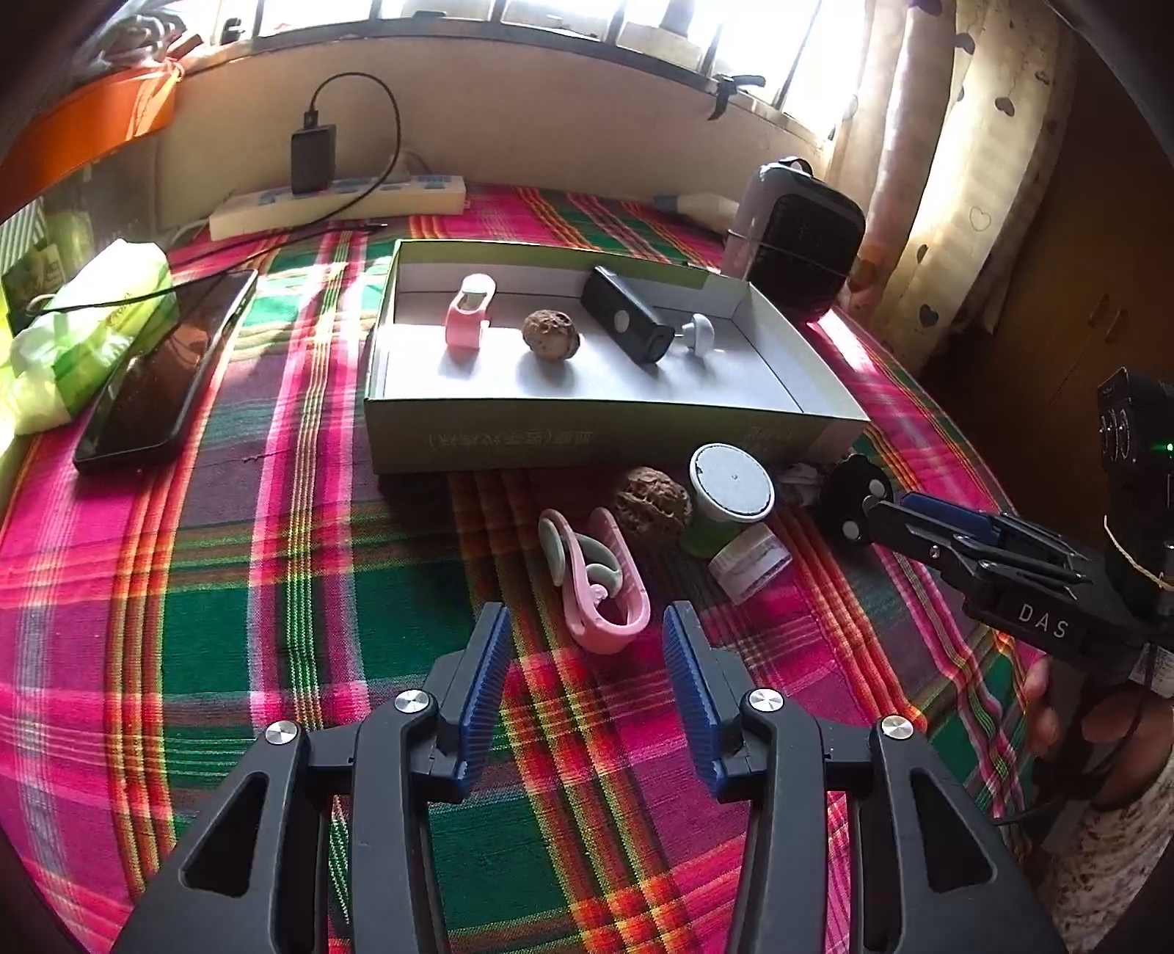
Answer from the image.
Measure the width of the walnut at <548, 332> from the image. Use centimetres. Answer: 2.7 cm
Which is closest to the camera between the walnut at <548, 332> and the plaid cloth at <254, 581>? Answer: the plaid cloth
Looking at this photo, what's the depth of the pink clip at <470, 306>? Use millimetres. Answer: 210 mm
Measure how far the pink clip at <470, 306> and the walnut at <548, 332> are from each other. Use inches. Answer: 1.8 in
